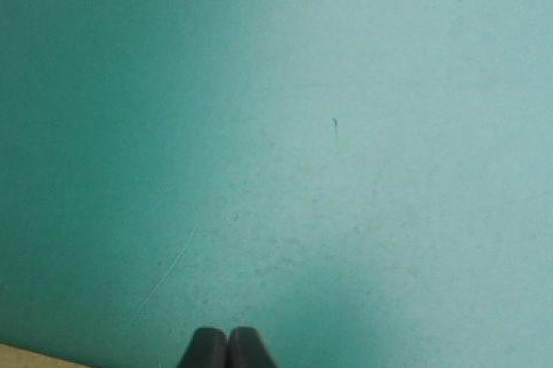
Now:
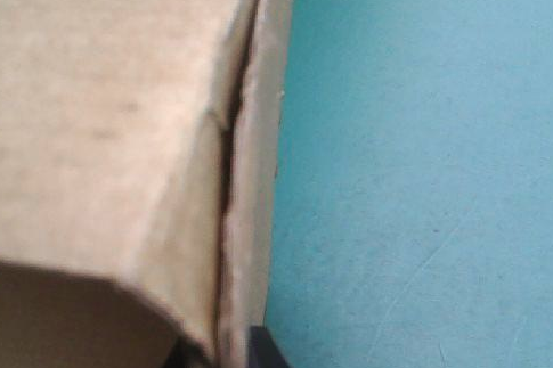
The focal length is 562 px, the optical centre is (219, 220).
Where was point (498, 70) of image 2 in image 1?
[227, 132]
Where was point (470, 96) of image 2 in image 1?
[203, 159]
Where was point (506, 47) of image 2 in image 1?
[235, 108]
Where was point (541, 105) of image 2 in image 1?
[257, 167]
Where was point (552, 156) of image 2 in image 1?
[261, 216]
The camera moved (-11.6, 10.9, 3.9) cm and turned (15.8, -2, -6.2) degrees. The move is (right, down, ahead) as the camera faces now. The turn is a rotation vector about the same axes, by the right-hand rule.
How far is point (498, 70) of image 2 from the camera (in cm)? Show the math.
Same point in image 1: (227, 132)
Lens distortion: small
With the camera's turn undone = (227, 132) rotated by (-15.8, 2, 6.2) degrees = (248, 290)
Parallax in x = 248 - 498 = -250 px
Pixels from centre = 248 - 219 = 29 px
Depth = (focal length * move right - pixels from centre * move ahead) / parallax = (562 * (-11.6) - 29 * 3.9) / (-250) = (-6519.2 - 113.1) / (-250) = -6632.3 / (-250) = 26.5 cm
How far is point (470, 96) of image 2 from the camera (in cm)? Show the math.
Same point in image 1: (203, 159)
Lens distortion: small
With the camera's turn undone = (203, 159) rotated by (-15.8, 2, 6.2) degrees = (221, 314)
Parallax in x = 221 - 470 = -249 px
Pixels from centre = 221 - 219 = 2 px
Depth = (focal length * move right - pixels from centre * move ahead) / parallax = (562 * (-11.6) - 2 * 3.9) / (-249) = (-6519.2 - 7.8) / (-249) = -6527 / (-249) = 26.2 cm
